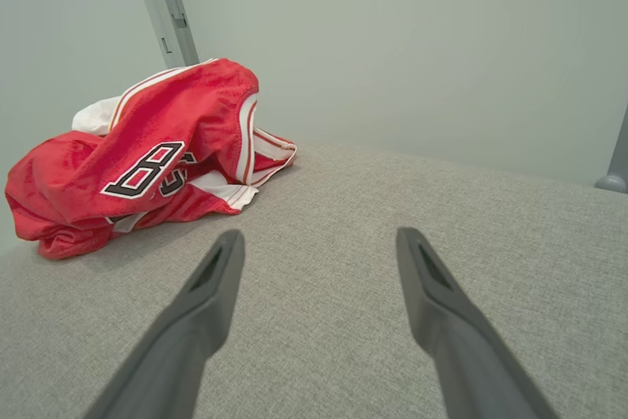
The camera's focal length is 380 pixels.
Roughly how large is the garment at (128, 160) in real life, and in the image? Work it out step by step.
Real size ≈ 23.6 cm
Edge pixels: (6, 192), (256, 127)
Size in the image = √((256 − 6)² + (192 − 127)²) = 258 px
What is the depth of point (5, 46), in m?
0.68
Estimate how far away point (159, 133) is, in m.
0.33
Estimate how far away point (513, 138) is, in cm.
60.9
